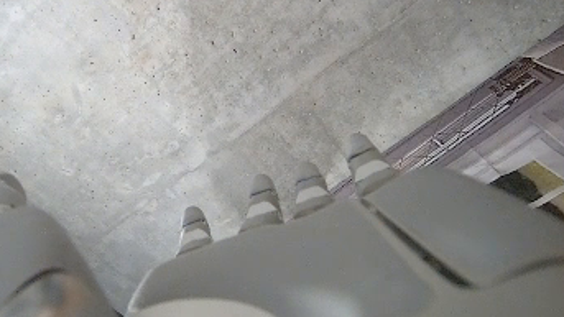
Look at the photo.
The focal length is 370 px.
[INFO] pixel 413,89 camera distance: 95.0 centimetres.
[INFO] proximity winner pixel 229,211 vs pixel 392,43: Pixel 392,43.
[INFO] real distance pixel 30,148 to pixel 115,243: 40.0 centimetres.
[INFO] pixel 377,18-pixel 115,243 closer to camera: Pixel 377,18.
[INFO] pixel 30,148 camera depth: 91.5 centimetres.
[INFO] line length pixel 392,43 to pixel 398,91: 11.4 centimetres.
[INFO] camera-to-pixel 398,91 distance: 94.8 centimetres.
